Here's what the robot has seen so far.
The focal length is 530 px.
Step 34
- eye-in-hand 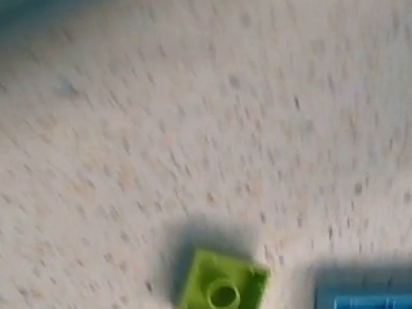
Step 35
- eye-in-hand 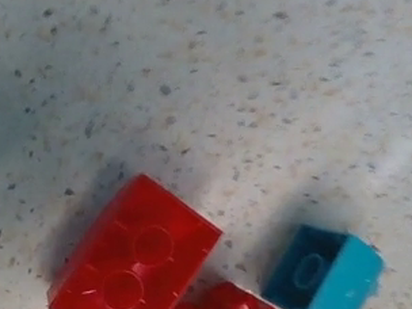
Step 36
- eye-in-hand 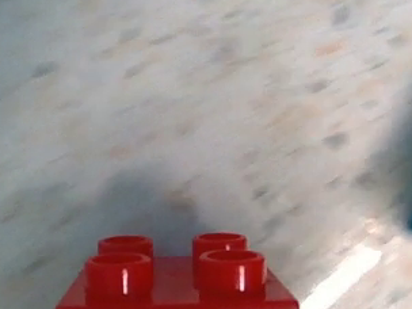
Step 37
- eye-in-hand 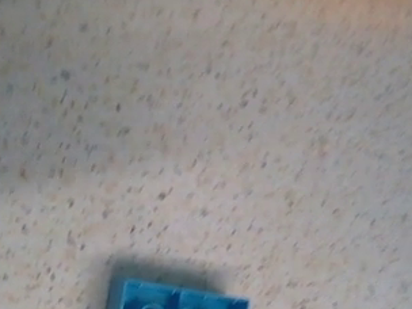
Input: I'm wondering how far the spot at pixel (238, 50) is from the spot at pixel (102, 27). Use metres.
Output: 0.077 m
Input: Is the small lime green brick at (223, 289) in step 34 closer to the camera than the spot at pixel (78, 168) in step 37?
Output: yes
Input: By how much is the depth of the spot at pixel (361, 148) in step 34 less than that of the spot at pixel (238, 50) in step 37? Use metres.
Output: 0.055 m
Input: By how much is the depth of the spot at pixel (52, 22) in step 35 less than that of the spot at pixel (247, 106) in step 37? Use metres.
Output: 0.126 m
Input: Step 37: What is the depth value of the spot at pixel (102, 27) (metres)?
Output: 0.265 m
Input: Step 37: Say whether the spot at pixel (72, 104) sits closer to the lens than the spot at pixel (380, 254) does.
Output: yes
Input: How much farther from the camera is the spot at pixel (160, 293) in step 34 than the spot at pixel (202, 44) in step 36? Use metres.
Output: 0.124 m
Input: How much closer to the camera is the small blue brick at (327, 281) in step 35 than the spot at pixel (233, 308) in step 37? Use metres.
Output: 0.081 m
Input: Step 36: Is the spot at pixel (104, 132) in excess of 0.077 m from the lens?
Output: yes
